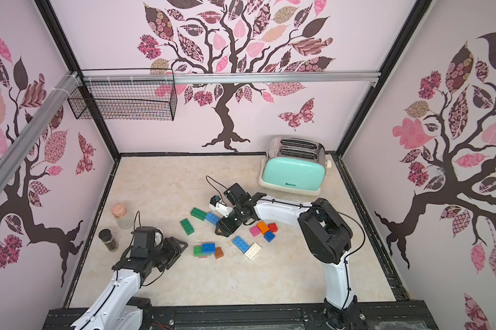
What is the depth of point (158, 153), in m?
1.273
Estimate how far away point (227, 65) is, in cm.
93.3
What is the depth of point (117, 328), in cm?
54.4
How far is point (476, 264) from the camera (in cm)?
63.0
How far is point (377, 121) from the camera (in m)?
1.071
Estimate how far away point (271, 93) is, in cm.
104.3
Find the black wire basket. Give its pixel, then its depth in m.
(149, 102), 0.832 m
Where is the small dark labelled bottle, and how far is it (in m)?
(105, 234), 0.838 m
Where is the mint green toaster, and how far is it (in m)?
(296, 165), 0.957 m
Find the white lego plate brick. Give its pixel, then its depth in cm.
(252, 250), 88.6 cm
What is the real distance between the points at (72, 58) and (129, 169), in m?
0.515
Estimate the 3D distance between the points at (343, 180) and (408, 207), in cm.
32.8
